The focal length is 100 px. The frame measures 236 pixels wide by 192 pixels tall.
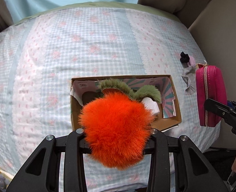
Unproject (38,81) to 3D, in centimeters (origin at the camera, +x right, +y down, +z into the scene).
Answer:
(-31.9, -5.1, 32.6)

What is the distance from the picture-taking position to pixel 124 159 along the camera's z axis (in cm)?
6.1

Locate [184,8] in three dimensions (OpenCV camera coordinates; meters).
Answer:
(0.581, -0.720, 0.509)

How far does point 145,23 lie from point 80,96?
1.740 feet

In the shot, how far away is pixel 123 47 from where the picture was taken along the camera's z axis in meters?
0.42

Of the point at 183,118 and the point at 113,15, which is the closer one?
the point at 183,118

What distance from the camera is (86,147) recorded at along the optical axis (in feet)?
0.22

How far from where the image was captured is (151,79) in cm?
31.8

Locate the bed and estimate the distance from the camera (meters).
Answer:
[66, 58], 0.366 meters

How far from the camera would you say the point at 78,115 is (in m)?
0.27

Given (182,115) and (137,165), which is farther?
(182,115)

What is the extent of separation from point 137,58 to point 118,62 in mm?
86

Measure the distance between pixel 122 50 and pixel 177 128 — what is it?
41.4 centimetres

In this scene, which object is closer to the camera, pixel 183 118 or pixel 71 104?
pixel 71 104

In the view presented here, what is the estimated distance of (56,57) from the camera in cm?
35.9

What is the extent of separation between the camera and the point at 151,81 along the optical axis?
331 millimetres

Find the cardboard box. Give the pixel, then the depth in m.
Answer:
[176,107], 0.304 m

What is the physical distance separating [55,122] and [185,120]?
0.54 m

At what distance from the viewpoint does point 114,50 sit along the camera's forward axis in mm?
409
